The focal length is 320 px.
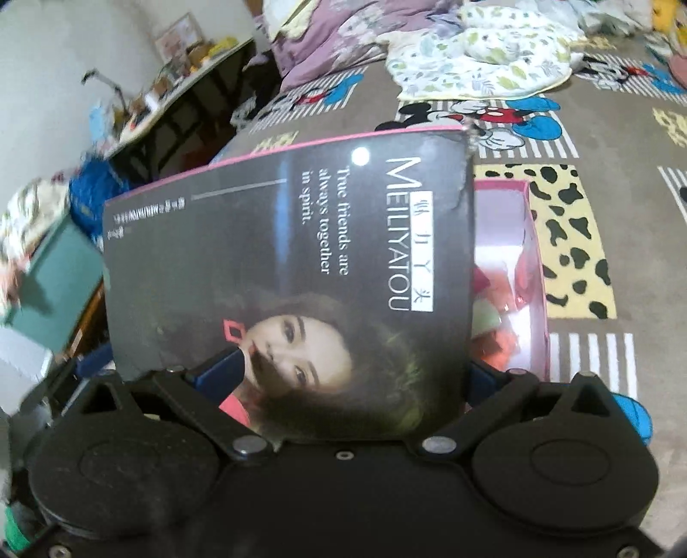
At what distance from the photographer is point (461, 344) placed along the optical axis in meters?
0.099

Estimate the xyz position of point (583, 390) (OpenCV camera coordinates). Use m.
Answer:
(0.066, 0.031, 0.067)

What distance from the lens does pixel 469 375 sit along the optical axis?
98 mm

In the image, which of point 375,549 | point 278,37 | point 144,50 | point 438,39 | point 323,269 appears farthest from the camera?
point 144,50

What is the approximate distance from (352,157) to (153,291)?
5.57 inches

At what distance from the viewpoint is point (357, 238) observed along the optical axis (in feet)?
0.375

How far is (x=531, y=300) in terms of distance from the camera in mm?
276

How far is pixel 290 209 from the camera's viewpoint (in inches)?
4.89

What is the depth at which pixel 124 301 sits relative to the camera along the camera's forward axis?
0.186m

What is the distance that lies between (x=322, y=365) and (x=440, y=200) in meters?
0.078

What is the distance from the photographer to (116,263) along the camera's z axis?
0.187m

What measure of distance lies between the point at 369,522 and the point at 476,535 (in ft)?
0.056

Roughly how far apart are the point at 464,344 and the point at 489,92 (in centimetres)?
66.1

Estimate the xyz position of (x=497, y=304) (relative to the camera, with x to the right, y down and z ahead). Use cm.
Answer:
(15.9, 2.8, 30.9)

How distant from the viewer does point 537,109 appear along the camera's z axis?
48.5 cm

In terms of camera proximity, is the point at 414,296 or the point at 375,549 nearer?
the point at 375,549

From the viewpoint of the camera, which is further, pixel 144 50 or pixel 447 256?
pixel 144 50

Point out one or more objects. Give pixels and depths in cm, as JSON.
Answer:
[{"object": "pink box", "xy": [515, 279], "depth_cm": 32.5}, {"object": "floral cloth", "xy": [481, 65], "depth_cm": 59.5}]
